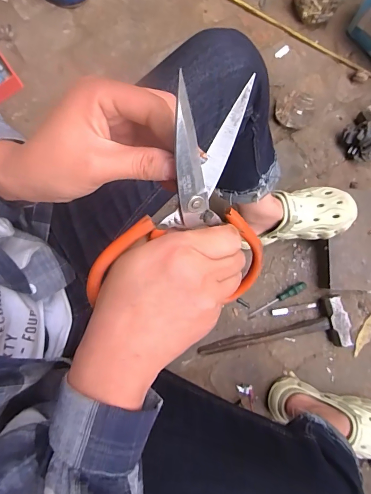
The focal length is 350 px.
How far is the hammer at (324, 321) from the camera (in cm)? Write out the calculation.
Edge pixels: (197, 350), (352, 342)
Actual size across the view ~ 33.0 cm
Size in pixels = sqrt((352 - 197)**2 + (350 - 342)**2) = 155 px
Distance = focal length * actual size / size in pixels = 350 * 33.0 / 155 = 74.5 cm
